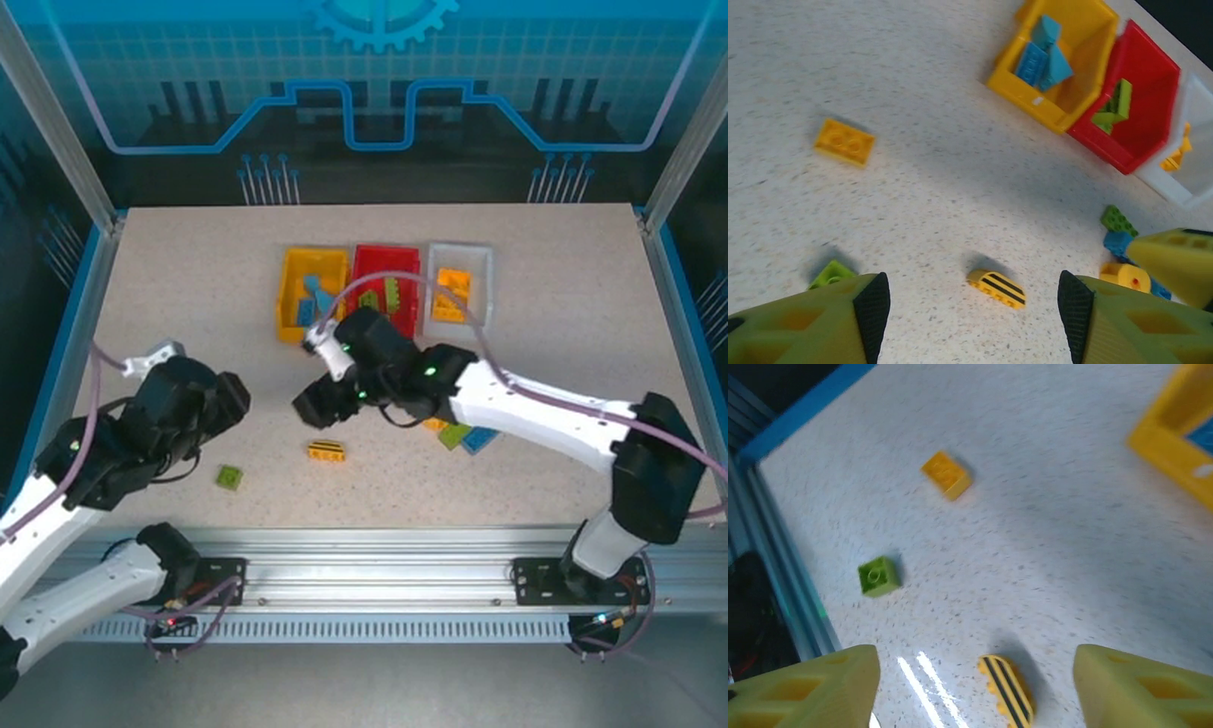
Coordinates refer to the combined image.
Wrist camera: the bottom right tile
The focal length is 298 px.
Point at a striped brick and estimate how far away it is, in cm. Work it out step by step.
Pixel: (1007, 691)
Opposite edges: (996, 695), (1025, 682)
Apparent span = √((1025 - 996)² + (695 - 682)²) = 32 px
Real span ≈ 2.4 cm
Distance = focal length · real span / apparent span = 298 · 2.4 / 32 = 22.3 cm
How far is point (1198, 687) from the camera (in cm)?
6.4
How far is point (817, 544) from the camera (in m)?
0.36
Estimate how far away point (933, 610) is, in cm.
28.7
